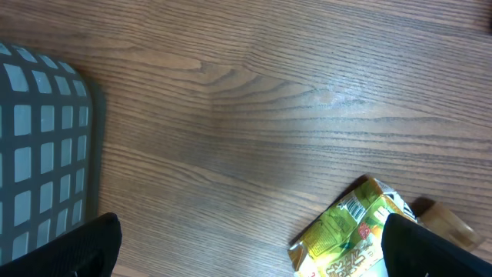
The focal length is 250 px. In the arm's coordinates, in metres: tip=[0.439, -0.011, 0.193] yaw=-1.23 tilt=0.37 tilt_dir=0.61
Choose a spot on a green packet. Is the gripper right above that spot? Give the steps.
Green packet: pixel (335, 251)
Going straight down, the gripper lands at: (263, 150)
Error right in the image ≈ 0.078 m
Error up in the image ≈ -0.097 m
Image right, in the arm's axes = (cos(yaw), sin(yaw)) = (cos(-1.23), sin(-1.23)) = (0.334, -0.942)
Image up, in the arm's axes = (-sin(yaw), cos(yaw)) = (0.942, 0.334)
Move = error right * image right + error up * image up = 0.078 * (0.334, -0.942) + (-0.097) * (0.942, 0.334) = (-0.065, -0.106) m
Goal = tip + move = (0.439, -0.011) + (-0.065, -0.106) = (0.374, -0.117) m
Distance to move = sqrt((-0.065)^2 + (-0.106)^2) = 0.124 m
Lined up (within 0.02 m)? 0.124 >= 0.02, so no
